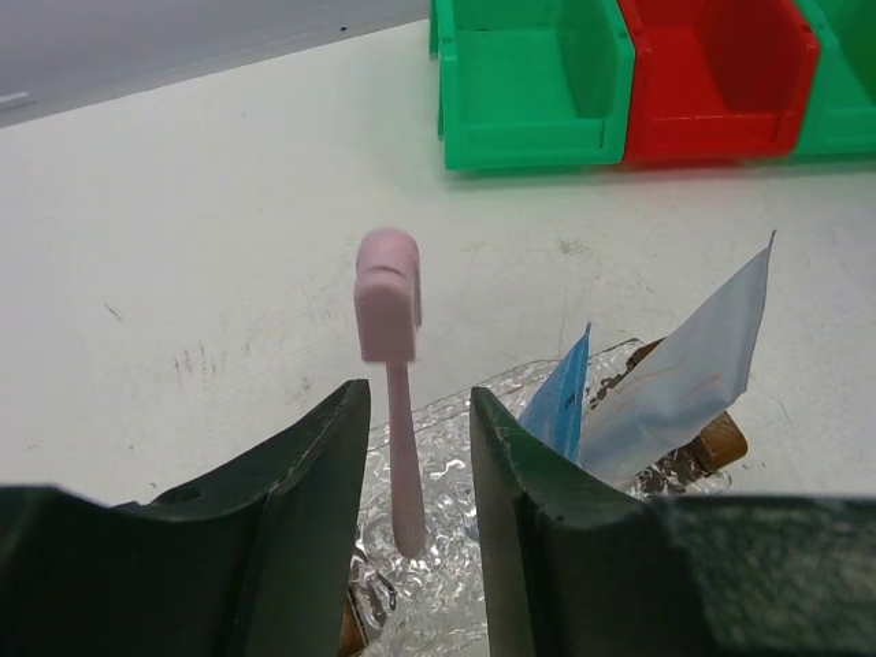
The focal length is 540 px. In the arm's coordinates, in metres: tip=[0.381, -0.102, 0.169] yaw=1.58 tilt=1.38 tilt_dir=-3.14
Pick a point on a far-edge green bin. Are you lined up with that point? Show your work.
Far-edge green bin: at (537, 71)
Where the gripper would land, going straight down: (420, 503)
Gap right in the image: about 0.085 m
Gap up in the image: about 0.336 m
Image right, in the arm's axes = (cos(yaw), sin(yaw)) = (cos(1.58), sin(1.58)) = (-0.009, 1.000)
Image up, in the arm's axes = (-sin(yaw), cos(yaw)) = (-1.000, -0.009)
Move = gap right * image right + gap up * image up = 0.085 * (-0.009, 1.000) + 0.336 * (-1.000, -0.009) = (-0.337, 0.082) m
Target = tip + move = (0.381, -0.102) + (-0.337, 0.082) = (0.044, -0.020) m
Length of the move = sqrt((-0.337)^2 + 0.082^2) = 0.347 m
Lined up (within 0.02 m)? 0.347 >= 0.02, so no
